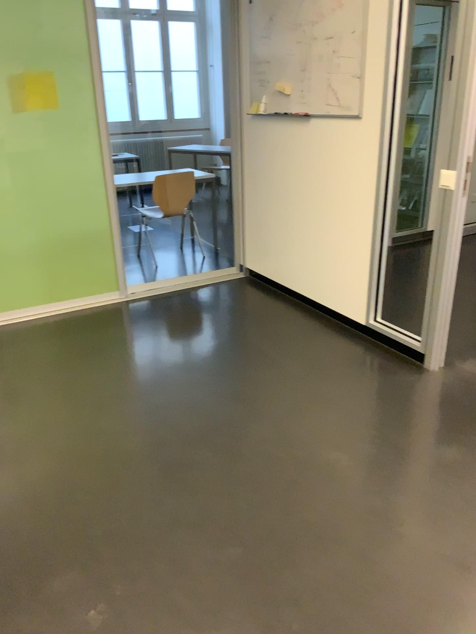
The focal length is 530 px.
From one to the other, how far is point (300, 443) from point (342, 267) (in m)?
1.42

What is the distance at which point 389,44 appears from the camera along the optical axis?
106 inches

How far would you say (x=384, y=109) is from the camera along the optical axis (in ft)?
9.37

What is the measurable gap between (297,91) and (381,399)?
6.62ft

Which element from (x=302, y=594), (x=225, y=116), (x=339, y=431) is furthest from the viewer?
(x=225, y=116)

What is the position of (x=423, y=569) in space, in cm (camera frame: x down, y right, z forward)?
(83, 60, 170)

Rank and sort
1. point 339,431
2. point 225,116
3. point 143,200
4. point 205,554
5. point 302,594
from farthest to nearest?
point 143,200 → point 225,116 → point 339,431 → point 205,554 → point 302,594

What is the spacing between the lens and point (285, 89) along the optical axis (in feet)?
11.5

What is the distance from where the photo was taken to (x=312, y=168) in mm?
3455

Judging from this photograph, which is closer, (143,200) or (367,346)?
(367,346)

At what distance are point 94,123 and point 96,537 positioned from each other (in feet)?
9.03

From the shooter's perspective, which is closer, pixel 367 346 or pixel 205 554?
pixel 205 554

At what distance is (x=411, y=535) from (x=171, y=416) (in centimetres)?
121

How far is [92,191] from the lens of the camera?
148 inches

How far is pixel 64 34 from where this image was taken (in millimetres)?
3354

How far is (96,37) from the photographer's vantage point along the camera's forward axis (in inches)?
138

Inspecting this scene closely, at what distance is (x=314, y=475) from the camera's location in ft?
6.98

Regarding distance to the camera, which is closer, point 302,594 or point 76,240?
point 302,594

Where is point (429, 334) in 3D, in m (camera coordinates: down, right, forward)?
(0.13, 1.02, 2.81)

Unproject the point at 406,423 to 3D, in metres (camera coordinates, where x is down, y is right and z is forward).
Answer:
(0.52, 0.78, 2.44)

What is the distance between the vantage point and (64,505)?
2.00 m

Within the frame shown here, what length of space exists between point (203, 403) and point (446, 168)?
1.63m

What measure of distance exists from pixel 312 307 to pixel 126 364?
143 cm
